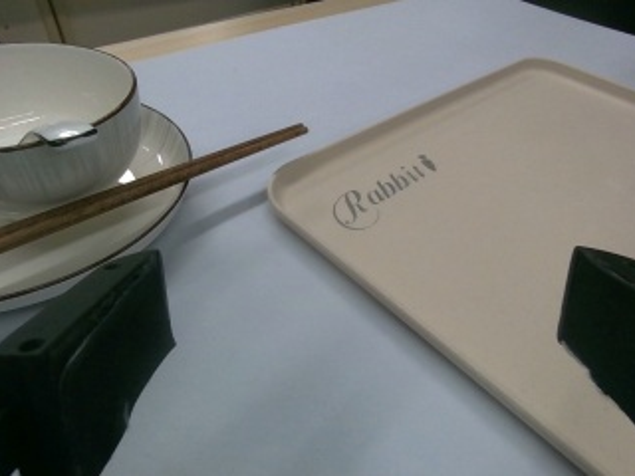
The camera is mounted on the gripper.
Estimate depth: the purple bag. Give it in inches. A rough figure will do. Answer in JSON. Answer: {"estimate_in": null}
From the camera's point of view, which is nearer: the spot at pixel (401, 361) or the spot at pixel (84, 298)? Answer in JSON. Answer: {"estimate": "spot at pixel (84, 298)"}
Tell me which of the spot at pixel (42, 157) and the spot at pixel (592, 342) sits nearer to the lens. Answer in JSON. Answer: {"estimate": "spot at pixel (592, 342)"}
Is the spoon less than 5 inches out from the lens? Answer in JSON. Answer: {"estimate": false}
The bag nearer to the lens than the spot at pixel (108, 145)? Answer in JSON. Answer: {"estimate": null}
